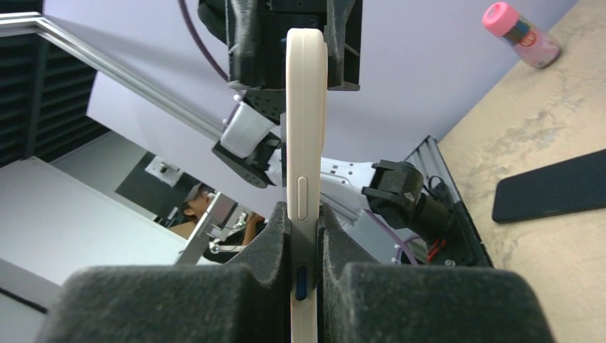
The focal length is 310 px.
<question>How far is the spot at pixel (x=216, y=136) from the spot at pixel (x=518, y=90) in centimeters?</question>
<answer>68.8 centimeters</answer>
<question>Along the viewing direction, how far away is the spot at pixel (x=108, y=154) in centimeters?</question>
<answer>342.5 centimeters</answer>
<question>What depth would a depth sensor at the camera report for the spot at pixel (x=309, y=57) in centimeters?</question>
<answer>8.5 centimeters</answer>
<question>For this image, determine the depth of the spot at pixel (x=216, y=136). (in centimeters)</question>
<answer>83.7 centimeters</answer>
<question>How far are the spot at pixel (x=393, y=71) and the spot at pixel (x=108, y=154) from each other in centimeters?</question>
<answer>366.4 centimeters</answer>
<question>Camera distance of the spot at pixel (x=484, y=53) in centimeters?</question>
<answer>61.7 centimeters</answer>
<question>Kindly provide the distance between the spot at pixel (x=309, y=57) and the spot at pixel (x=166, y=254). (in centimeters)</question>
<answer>342.4 centimeters</answer>
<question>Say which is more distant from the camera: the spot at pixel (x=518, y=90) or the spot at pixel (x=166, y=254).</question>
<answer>the spot at pixel (x=166, y=254)</answer>
